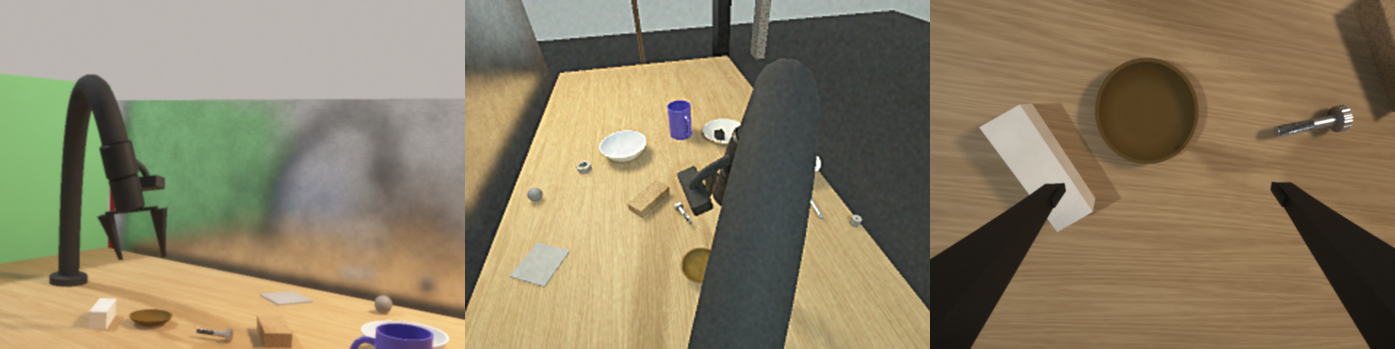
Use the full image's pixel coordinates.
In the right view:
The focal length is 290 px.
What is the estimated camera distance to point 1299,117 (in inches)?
10.76

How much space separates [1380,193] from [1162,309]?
26.0 cm

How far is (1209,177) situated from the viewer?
274 millimetres

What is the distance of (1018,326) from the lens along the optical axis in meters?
0.281

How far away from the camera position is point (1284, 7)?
0.808 ft

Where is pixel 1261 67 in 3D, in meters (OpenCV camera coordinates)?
(0.087, -0.094, 0.256)

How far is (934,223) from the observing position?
0.245 m

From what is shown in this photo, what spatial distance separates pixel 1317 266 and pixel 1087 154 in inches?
10.62

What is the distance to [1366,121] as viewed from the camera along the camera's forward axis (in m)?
0.286

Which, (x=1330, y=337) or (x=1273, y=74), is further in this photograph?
(x=1330, y=337)

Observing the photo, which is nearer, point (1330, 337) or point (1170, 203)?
point (1170, 203)

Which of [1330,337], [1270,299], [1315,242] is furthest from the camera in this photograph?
[1330,337]

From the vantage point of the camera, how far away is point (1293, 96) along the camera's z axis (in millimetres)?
267

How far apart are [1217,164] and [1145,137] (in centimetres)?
7.3

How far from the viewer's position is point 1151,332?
12.08 inches

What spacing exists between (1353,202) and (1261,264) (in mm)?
116

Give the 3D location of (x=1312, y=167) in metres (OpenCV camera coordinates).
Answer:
(0.148, -0.007, 0.289)
